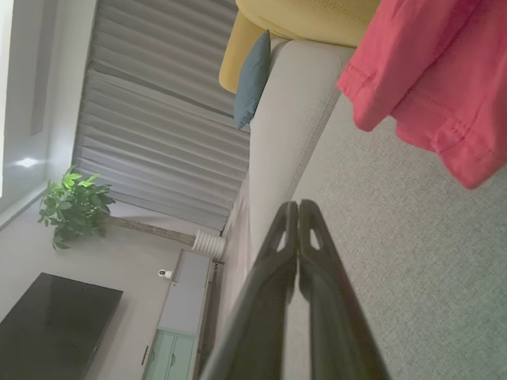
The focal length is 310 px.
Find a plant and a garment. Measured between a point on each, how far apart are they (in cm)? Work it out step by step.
Plant: pixel (76, 201), depth ≈ 322.2 cm
Garment: pixel (501, 3), depth ≈ 11.2 cm
Difference in the image plane ≈ 237.7 cm
Depth difference = 322.2 - 11.2 = 311.0 cm
Straight-line distance = √(difference in the image plane² + depth difference²) = √(237.7² + 311.0²) = 391.4 cm
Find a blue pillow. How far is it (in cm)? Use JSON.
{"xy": [253, 76], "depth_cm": 169.8}
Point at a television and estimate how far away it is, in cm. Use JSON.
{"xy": [37, 353], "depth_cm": 215.0}
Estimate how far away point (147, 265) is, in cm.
337.5
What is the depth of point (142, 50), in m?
3.42
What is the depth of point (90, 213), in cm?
331.4
